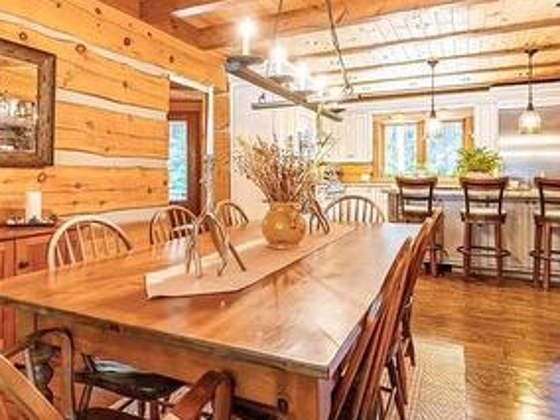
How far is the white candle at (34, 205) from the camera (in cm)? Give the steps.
Endpoints: (33, 190), (33, 220)
Real size: about 17.9 cm
Size in the image = 220 - 190 = 30 px
Focal length: about 440 px
Depth = focal length * real size / size in the image = 440 * 17.9 / 30 = 262.5 cm
